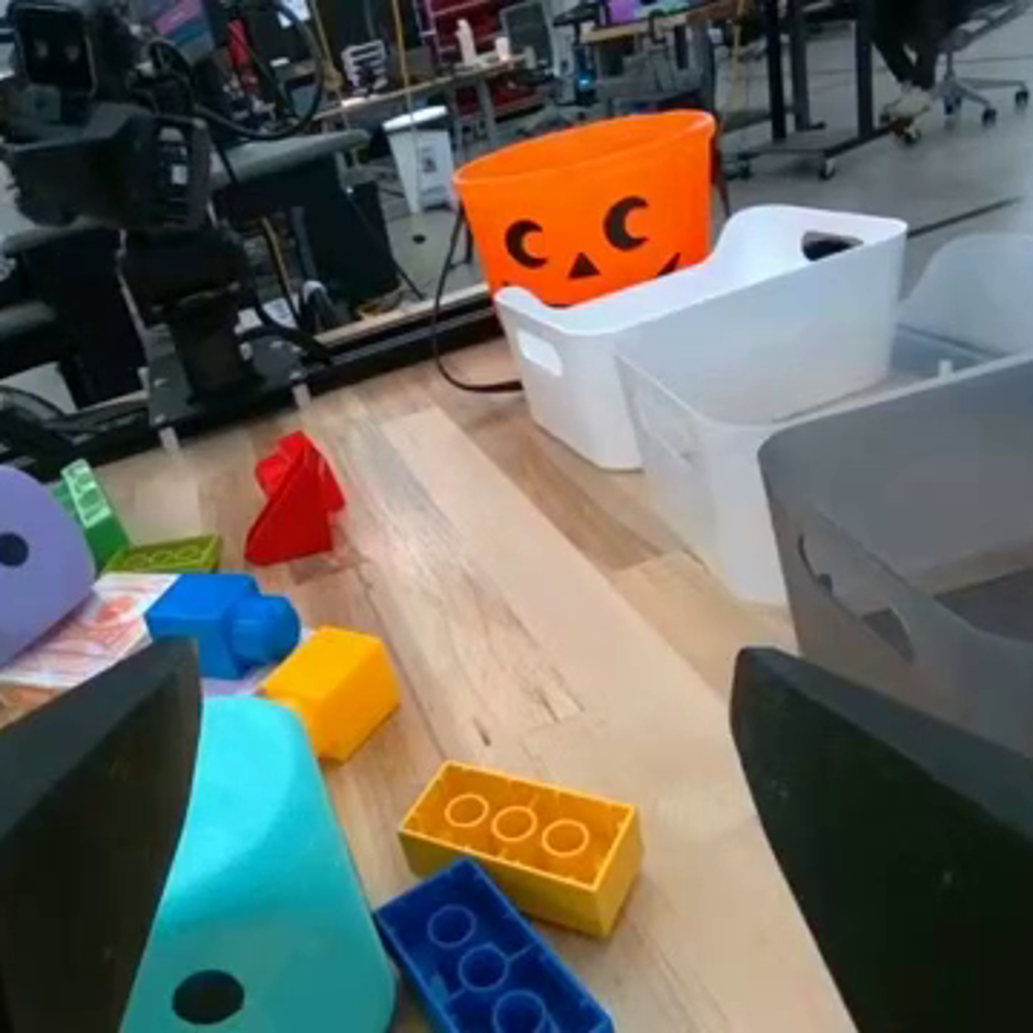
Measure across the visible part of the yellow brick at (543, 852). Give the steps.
Physical span ≈ 6.9 cm
Endpoints: (406, 815), (636, 878)
Apparent span = sqrt((636 - 406)^2 + (878 - 815)^2) = 238 px
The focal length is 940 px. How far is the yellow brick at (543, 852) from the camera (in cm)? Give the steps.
Distance = focal length * physical span / apparent span = 940 * 6.9 / 238 = 27.3 cm
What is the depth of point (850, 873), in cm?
8.5
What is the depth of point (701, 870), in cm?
27.1
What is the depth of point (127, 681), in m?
0.092
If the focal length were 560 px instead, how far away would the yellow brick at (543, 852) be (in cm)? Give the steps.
Distance = focal length * physical span / apparent span = 560 * 6.9 / 238 = 16.2 cm
